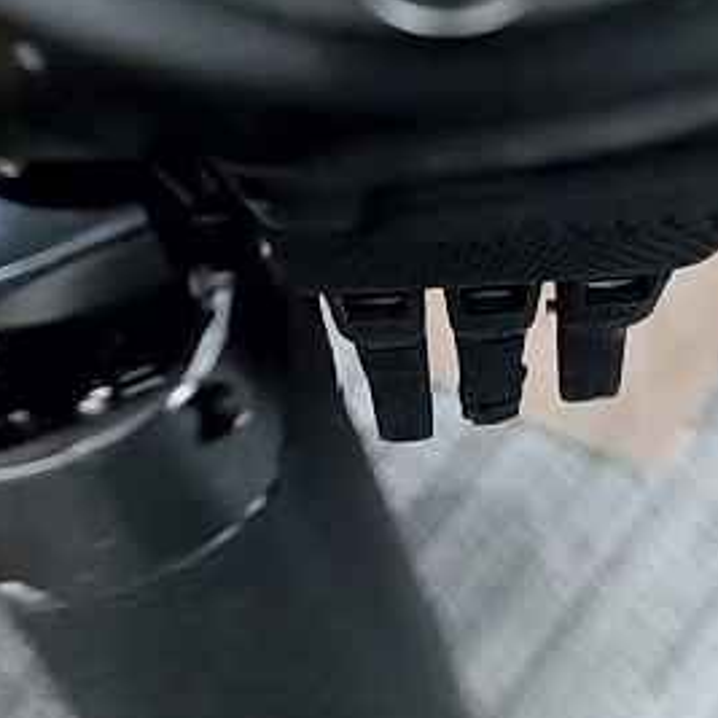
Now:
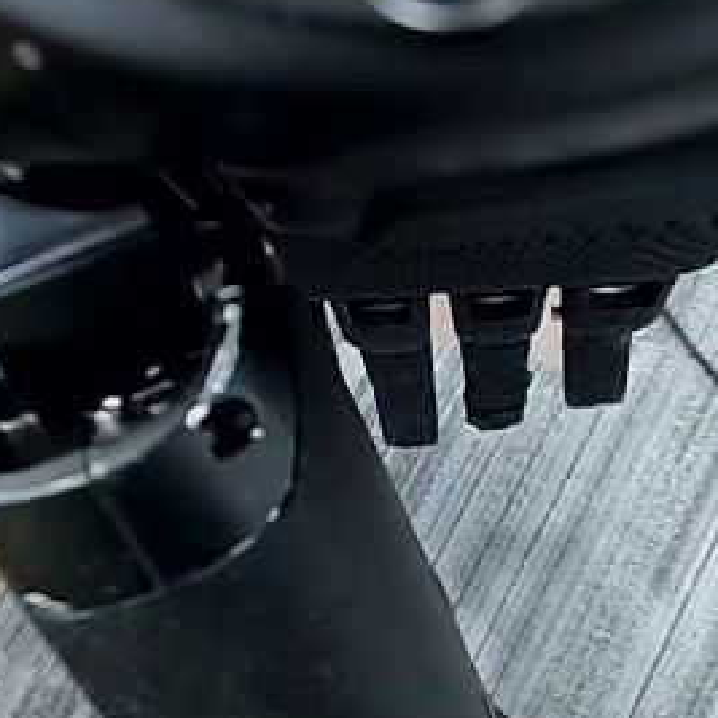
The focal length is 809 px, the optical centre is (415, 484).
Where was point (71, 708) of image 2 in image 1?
[19, 701]
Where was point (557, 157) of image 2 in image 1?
on the gripper
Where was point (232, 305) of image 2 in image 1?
on the gripper
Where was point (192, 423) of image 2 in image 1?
moved
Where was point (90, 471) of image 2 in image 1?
moved
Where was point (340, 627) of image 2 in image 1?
on the gripper
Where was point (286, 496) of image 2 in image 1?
on the gripper
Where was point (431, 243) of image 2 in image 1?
on the gripper
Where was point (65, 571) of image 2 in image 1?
on the gripper
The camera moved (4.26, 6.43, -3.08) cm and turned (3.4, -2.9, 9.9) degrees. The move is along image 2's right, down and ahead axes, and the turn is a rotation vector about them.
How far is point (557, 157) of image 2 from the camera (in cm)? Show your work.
Same point in image 1: it moves with the camera, so can't triangulate
Depth: about 5.1 cm
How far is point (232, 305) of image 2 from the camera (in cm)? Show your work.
Same point in image 1: it moves with the camera, so can't triangulate
Depth: about 7.0 cm
